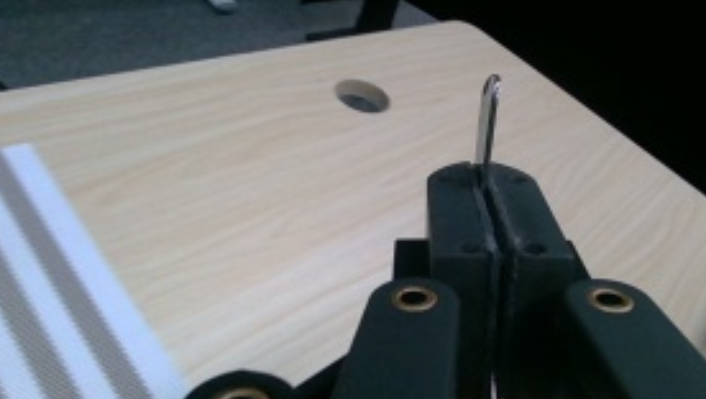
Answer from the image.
The estimated depth of point (175, 121) from the camera is 40.4 cm.
Of point (423, 205) and point (438, 29), the one nearer the lens is point (423, 205).
From where the picture was taken, point (185, 52) is about 162.5 cm away.
Between point (607, 149) and point (566, 341), the lens is nearest to point (566, 341).
Measured from the camera, point (70, 228) is 32.2 cm away.
The distance of point (175, 121) from point (185, 52) is about 131.9 cm.
The estimated distance from point (70, 228) to point (607, 149) is 46.6 cm.
